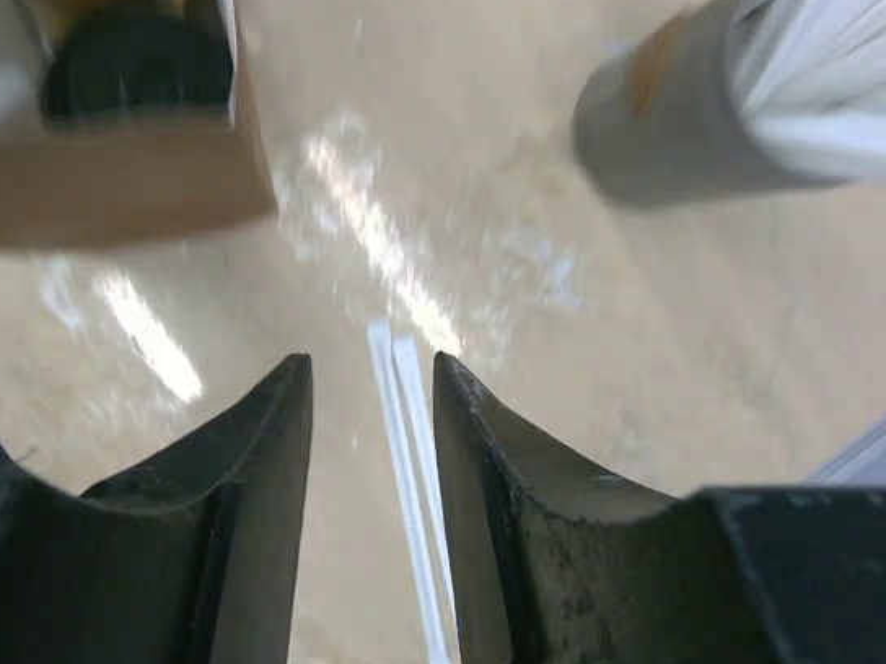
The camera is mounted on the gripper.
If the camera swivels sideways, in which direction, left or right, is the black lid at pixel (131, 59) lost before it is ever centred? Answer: Right
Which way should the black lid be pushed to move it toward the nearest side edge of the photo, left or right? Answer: Left
